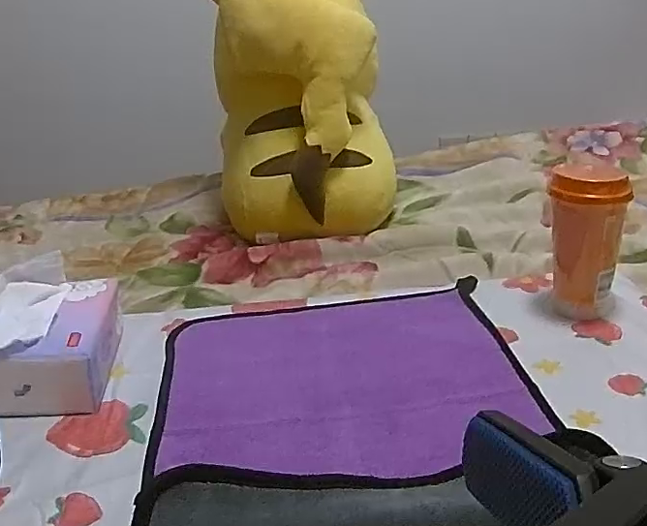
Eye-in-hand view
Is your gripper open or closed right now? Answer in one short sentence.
I can't tell, because only one side of my gripper is in view.
Depth reading at the spot at 620,310? Report lengths in centimetres. Leave out the unit.
64.6
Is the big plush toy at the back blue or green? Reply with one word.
Yellow
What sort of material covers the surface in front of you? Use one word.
Fabric
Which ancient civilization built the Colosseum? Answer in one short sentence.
The ancient Romans built the Colosseum.
